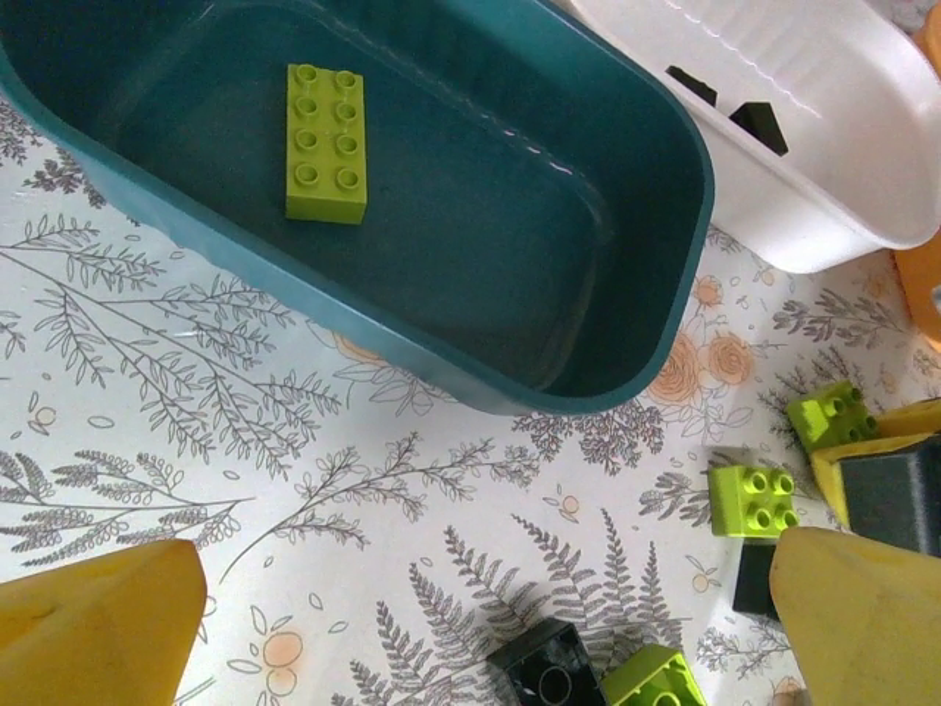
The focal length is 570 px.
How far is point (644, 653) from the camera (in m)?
0.234
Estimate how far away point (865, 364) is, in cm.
34.0
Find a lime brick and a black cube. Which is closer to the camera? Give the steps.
Lime brick: pixel (327, 143), depth ~ 23.3 cm
Black cube: pixel (547, 669), depth ~ 20.4 cm
Depths: 20.4 < 23.3
Closer: black cube
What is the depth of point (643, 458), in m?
0.268
